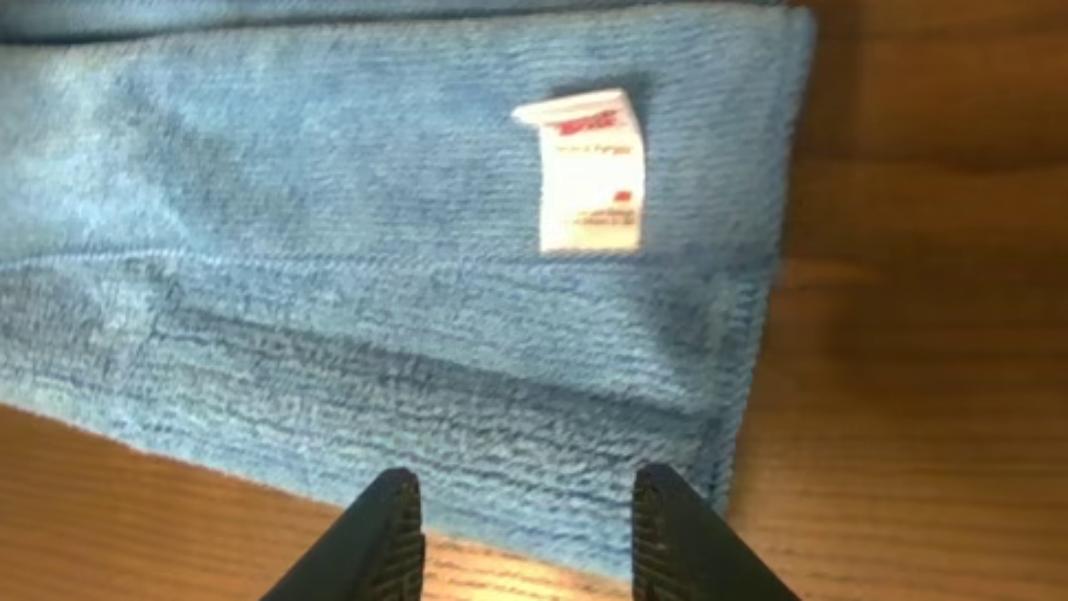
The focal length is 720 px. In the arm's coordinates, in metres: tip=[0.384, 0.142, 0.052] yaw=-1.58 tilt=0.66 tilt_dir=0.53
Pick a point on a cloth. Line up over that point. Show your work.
Cloth: pixel (179, 194)
Going straight down, the gripper lands at: (608, 469)
Gap right in the picture: about -0.109 m
Gap up in the picture: about 0.061 m
Picture right, in the arm's axes = (cos(yaw), sin(yaw)) = (cos(-1.58), sin(-1.58)) = (-0.009, -1.000)
Picture up, in the arm's axes = (-sin(yaw), cos(yaw)) = (1.000, -0.009)
Move = gap right * picture right + gap up * picture up = -0.109 * (-0.009, -1.000) + 0.061 * (1.000, -0.009) = (0.062, 0.108) m
New position = tip + move = (0.384, 0.142) + (0.062, 0.108) = (0.446, 0.250) m
Length of the move = sqrt(0.062^2 + 0.108^2) = 0.125 m
Lined up already (within 0.02 m)? 0.125 >= 0.02, so no
